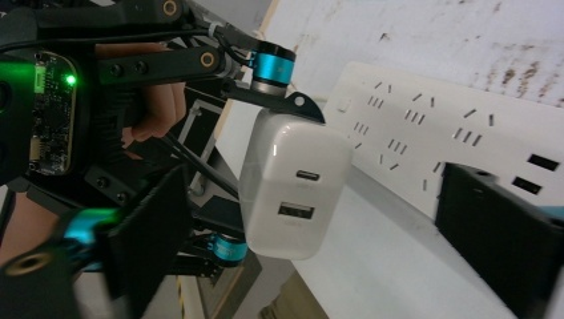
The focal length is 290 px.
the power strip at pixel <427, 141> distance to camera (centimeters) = 20.1
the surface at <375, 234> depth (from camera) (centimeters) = 24.6
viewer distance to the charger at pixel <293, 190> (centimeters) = 8.4
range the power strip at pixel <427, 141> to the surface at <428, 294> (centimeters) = 10.7
